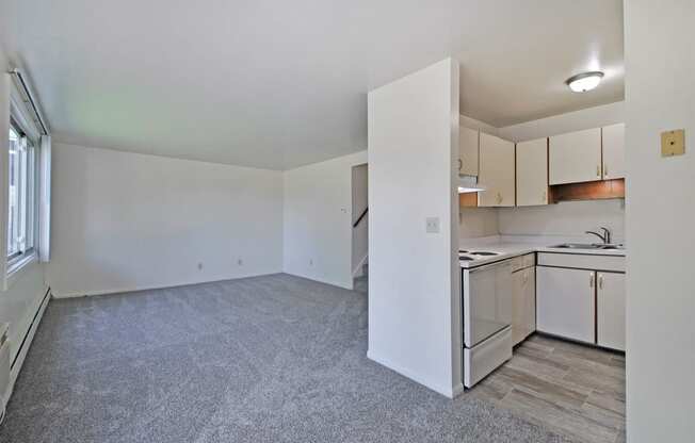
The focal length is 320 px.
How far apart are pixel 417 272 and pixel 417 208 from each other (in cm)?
47

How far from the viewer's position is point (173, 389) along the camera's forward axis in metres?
2.15

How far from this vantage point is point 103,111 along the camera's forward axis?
10.5 ft

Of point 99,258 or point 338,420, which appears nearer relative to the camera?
point 338,420

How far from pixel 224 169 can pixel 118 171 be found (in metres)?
1.65

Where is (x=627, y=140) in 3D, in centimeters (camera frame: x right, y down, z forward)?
(110, -32, 124)

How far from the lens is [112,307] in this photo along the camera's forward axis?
162 inches

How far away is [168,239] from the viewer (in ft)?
17.9

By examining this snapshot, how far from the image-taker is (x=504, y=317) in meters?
2.58

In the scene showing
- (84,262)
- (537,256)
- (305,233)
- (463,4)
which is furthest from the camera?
(305,233)

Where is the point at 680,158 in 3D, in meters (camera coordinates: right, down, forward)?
(1.17, -0.22, 1.11)

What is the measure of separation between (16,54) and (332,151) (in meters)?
3.55

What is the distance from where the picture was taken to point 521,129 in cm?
375

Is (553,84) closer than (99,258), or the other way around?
(553,84)

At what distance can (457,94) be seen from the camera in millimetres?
2146

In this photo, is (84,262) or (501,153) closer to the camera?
(501,153)

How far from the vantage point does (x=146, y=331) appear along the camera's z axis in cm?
324

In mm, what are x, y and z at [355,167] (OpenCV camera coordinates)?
(139, -936, 5484)

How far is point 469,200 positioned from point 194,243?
477 centimetres

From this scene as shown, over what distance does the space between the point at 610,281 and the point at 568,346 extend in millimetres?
688

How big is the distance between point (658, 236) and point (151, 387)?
9.53 ft

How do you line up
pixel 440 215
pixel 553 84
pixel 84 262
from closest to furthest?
pixel 440 215 → pixel 553 84 → pixel 84 262

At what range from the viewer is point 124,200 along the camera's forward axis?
504cm
